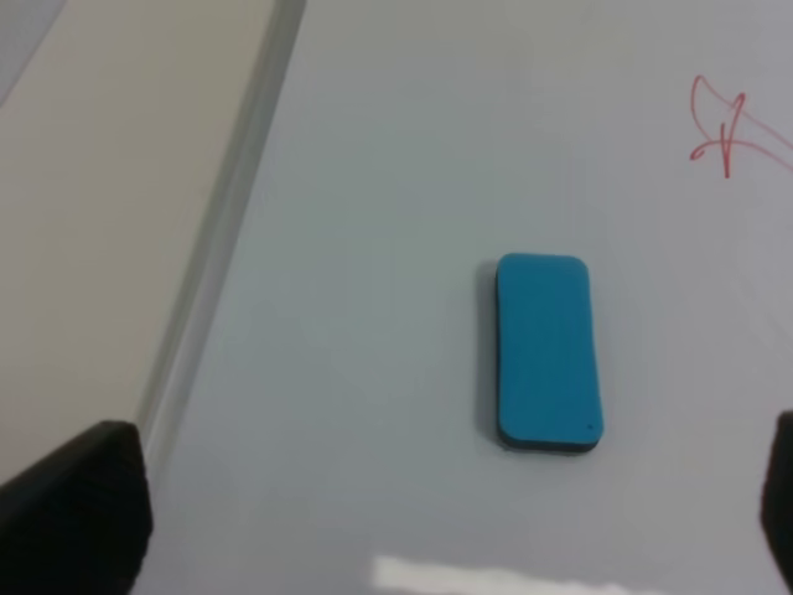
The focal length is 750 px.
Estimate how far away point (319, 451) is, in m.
0.342
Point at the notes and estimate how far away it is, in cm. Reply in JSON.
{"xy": [732, 130], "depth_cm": 47.5}
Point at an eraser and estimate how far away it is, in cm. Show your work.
Position in the image: (545, 350)
Endpoints: (497, 353), (595, 352)
Size in pixels = sqrt((595 - 497)^2 + (353 - 352)^2) = 98 px
Actual size ≈ 4.8 cm
Distance from the camera = focal length * actual size / size in pixels = 750 * 4.8 / 98 = 36.7 cm
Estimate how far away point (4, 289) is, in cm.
38.0
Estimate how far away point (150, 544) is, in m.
0.311
